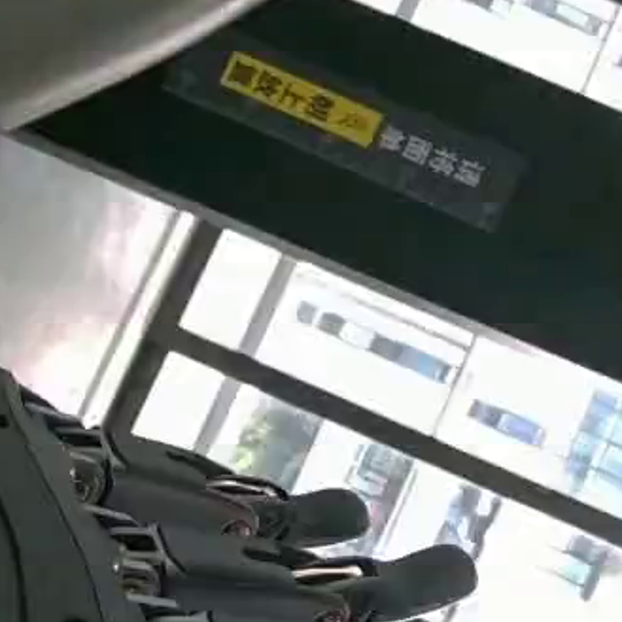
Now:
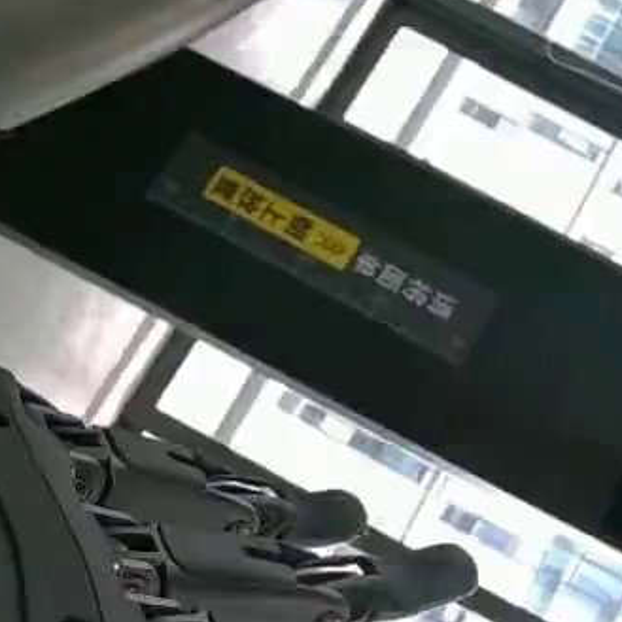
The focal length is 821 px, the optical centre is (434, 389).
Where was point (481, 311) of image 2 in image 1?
[509, 175]
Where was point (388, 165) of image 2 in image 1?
[407, 38]
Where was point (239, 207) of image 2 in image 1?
[257, 91]
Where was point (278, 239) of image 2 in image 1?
[299, 120]
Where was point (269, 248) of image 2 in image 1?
[290, 130]
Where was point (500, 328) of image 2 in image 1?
[528, 191]
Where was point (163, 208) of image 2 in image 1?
[180, 99]
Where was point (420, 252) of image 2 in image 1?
[444, 122]
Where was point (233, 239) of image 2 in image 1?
[253, 124]
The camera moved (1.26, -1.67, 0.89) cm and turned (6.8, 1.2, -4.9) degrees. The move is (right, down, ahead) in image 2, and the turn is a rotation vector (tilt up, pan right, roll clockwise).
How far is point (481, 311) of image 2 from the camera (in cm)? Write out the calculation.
Same point in image 1: (509, 175)
Lens distortion: small
Without the rotation = (509, 175) rotated by (-6.8, -1.2, 4.9) degrees = (504, 283)
Disparity in y = 283 - 311 = -28 px
Pixels from centre = 283 - 389 = -106 px
Depth = (focal length * move down - pixels from centre * move ahead) / disparity = (821 * (-1.67) - (-106) * 0.89) / (-28) = (-1371.07 - (-94.34)) / (-28) = -1276.73 / (-28) = 45.6 cm
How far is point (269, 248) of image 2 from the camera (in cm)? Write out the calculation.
Same point in image 1: (290, 130)
Lens distortion: small
Without the rotation = (290, 130) rotated by (-6.8, -1.2, 4.9) degrees = (295, 221)
Disparity in y = 221 - 248 = -27 px
Pixels from centre = 221 - 389 = -168 px
Depth = (focal length * move down - pixels from centre * move ahead) / disparity = (821 * (-1.67) - (-168) * 0.89) / (-27) = (-1371.07 - (-149.52)) / (-27) = -1221.55 / (-27) = 45.2 cm
